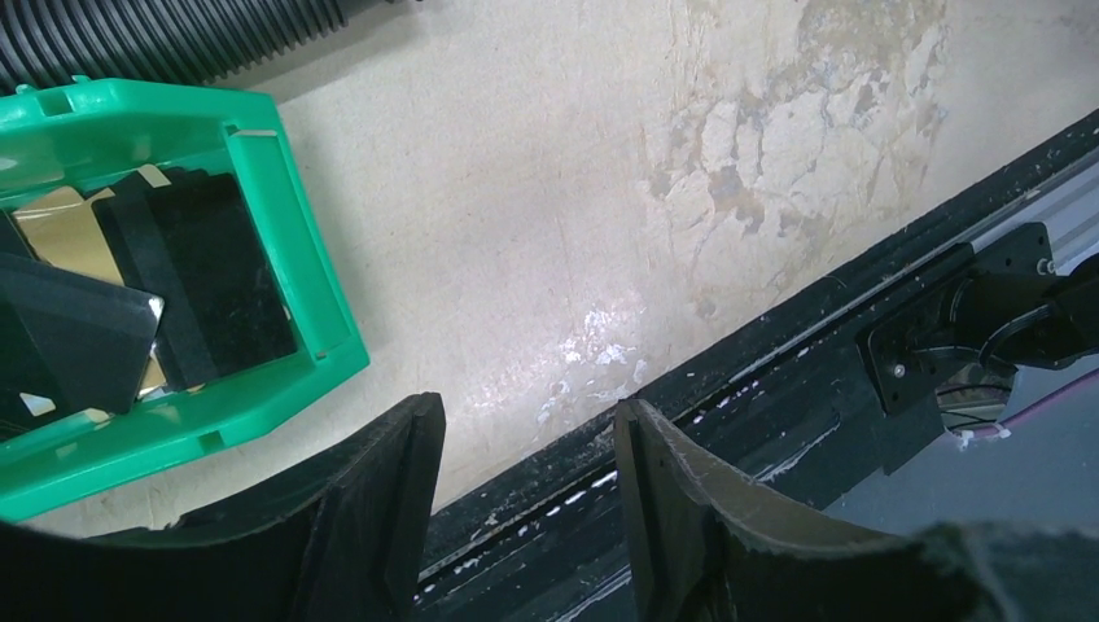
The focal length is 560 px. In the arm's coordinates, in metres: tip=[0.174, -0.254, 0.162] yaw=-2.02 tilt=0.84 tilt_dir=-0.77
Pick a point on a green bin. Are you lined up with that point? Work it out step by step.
Green bin: at (93, 128)
Going straight down, the gripper lands at: (444, 345)
Gap right in the image: about -0.121 m
Gap up in the image: about 0.080 m
Image right, in the arm's axes = (cos(yaw), sin(yaw)) = (cos(-2.02), sin(-2.02)) = (-0.434, -0.901)
Image up, in the arm's axes = (-sin(yaw), cos(yaw)) = (0.901, -0.434)
Move = gap right * image right + gap up * image up = -0.121 * (-0.434, -0.901) + 0.080 * (0.901, -0.434) = (0.125, 0.074) m
Goal = tip + move = (0.174, -0.254) + (0.125, 0.074) = (0.299, -0.180) m
Length of the move = sqrt(0.125^2 + 0.074^2) = 0.145 m
Lined up (within 0.02 m)? 0.145 >= 0.02, so no
